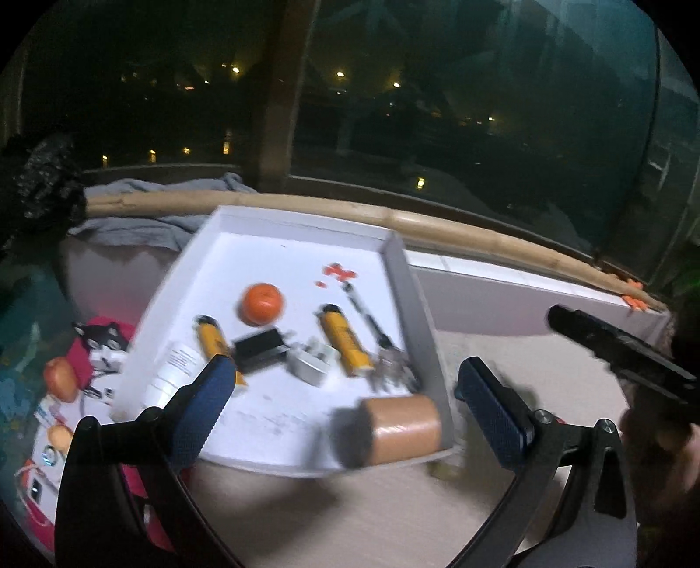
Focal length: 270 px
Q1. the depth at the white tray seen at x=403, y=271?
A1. 324 millimetres

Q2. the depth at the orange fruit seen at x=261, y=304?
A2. 233 millimetres

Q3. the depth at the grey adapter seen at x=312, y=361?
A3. 201 millimetres

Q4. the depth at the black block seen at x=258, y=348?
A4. 208 millimetres

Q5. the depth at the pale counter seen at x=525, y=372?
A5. 264 millimetres

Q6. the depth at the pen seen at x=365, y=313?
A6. 293 millimetres

